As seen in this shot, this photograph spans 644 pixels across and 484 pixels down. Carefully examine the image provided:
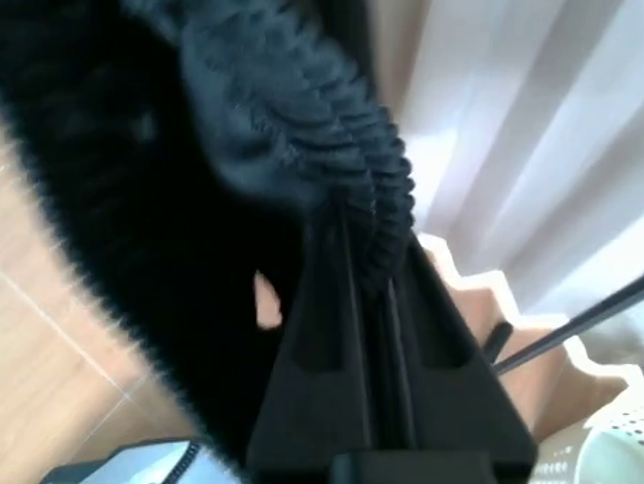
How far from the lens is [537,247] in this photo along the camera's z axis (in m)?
1.040

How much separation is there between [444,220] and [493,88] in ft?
1.544

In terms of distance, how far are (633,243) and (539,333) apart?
1.688ft

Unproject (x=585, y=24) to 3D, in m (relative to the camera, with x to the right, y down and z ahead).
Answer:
(0.335, -0.276, 0.571)

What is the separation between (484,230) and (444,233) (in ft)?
0.773

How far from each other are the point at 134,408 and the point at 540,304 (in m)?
1.036

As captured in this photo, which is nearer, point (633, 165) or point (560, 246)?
point (633, 165)

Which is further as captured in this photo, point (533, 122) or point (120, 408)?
point (120, 408)

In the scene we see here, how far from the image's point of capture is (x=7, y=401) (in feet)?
3.740

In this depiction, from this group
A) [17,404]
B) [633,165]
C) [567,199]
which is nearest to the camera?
[633,165]

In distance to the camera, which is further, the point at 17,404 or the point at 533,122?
the point at 17,404

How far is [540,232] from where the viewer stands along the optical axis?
1.012m

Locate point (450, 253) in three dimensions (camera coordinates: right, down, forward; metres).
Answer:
(0.361, 0.032, 1.272)

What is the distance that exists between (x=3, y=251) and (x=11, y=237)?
0.047m

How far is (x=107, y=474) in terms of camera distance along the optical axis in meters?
0.852

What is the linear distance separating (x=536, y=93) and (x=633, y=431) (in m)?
0.800

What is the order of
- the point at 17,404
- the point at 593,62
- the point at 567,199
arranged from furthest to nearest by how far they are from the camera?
the point at 17,404
the point at 567,199
the point at 593,62

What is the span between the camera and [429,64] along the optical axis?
69.9cm

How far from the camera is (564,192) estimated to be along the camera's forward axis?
87.4 cm

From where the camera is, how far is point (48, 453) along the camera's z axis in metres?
1.087

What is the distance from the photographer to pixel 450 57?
690mm

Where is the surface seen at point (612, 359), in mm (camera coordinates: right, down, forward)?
(728, 293, 1119)

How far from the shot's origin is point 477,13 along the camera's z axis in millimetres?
626
